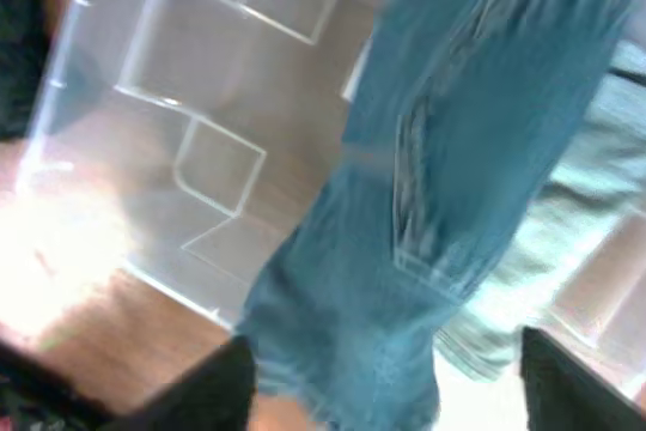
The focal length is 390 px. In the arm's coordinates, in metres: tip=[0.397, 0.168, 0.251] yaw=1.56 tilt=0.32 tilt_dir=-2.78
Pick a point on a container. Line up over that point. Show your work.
Container: at (195, 109)
Going straight down, the gripper lands at: (406, 215)
Error right in the picture ≈ -0.201 m
Error up in the picture ≈ 0.096 m
Picture right, in the arm's axes = (cos(yaw), sin(yaw)) = (cos(1.56), sin(1.56)) = (0.011, 1.000)
Picture up, in the arm's axes = (-sin(yaw), cos(yaw)) = (-1.000, 0.011)
Move = error right · picture right + error up · picture up = -0.201 · (0.011, 1.000) + 0.096 · (-1.000, 0.011) = (-0.098, -0.200) m
Target = tip + move = (0.397, 0.168) + (-0.098, -0.200) = (0.299, -0.032) m
Distance to move = √((-0.098)² + (-0.200)²) = 0.223 m
Lined up before moving (within 0.02 m)? 0.223 ≥ 0.02, so no
